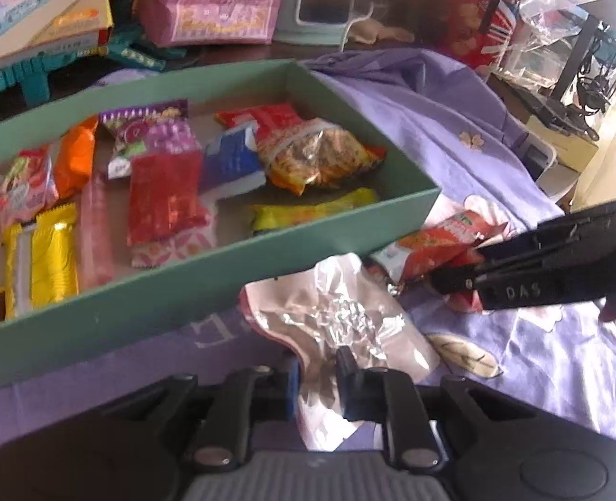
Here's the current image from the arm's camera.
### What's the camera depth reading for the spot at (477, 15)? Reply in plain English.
The spot at (477, 15) sits about 59.1 cm away.

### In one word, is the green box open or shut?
Open

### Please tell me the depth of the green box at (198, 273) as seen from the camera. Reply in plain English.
Approximately 17.2 cm.

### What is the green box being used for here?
Holding small wrapped packets

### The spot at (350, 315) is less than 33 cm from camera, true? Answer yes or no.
yes

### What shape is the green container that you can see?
Rectangular, with straight sides

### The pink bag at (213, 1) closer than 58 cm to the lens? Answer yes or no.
yes

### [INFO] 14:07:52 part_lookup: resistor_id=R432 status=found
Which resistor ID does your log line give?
The log line gives resistor ID R432.

